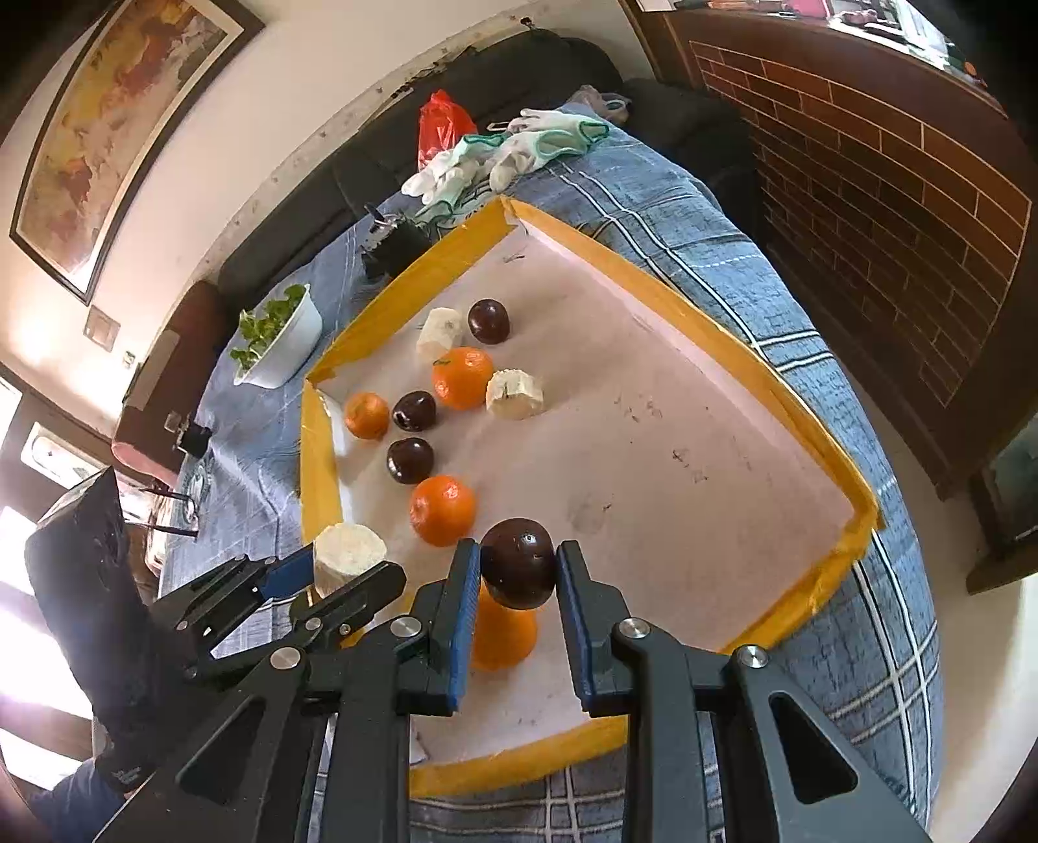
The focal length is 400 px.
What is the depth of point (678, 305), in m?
0.14
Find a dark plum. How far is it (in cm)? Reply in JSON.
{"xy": [518, 561], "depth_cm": 11.4}
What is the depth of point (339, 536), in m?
0.17
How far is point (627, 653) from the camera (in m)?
0.07
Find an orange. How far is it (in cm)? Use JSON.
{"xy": [503, 636], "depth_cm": 13.9}
